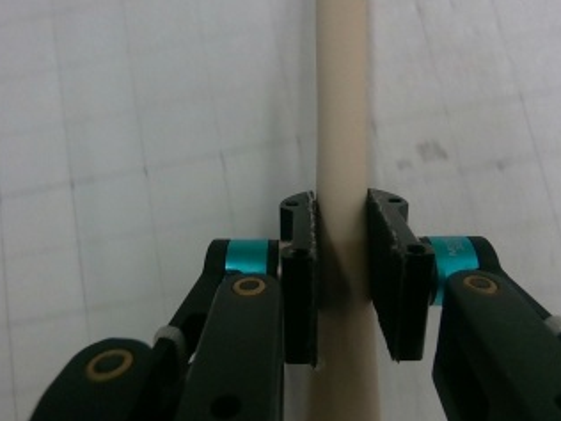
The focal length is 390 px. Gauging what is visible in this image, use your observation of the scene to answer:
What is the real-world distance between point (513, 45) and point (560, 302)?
8.1 cm

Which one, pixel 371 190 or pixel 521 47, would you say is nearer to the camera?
pixel 371 190

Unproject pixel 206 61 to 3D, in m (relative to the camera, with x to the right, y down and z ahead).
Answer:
(-0.024, -0.048, 0.126)

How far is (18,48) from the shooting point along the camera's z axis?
0.132m

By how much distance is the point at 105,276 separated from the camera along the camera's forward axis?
0.119 m

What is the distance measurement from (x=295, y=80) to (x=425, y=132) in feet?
0.144

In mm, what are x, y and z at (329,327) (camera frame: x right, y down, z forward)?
(11, 26, 86)

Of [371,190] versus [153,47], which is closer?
[371,190]

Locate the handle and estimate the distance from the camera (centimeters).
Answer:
(343,103), 9.6 centimeters

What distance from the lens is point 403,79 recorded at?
120mm

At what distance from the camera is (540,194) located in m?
0.112

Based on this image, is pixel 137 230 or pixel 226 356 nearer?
pixel 226 356

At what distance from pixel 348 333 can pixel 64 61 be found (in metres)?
0.124

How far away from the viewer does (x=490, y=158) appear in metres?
0.115

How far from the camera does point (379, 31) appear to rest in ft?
0.403

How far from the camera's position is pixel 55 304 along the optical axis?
11.9 centimetres

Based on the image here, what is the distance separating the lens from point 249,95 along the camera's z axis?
124 mm

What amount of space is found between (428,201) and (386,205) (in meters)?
0.037
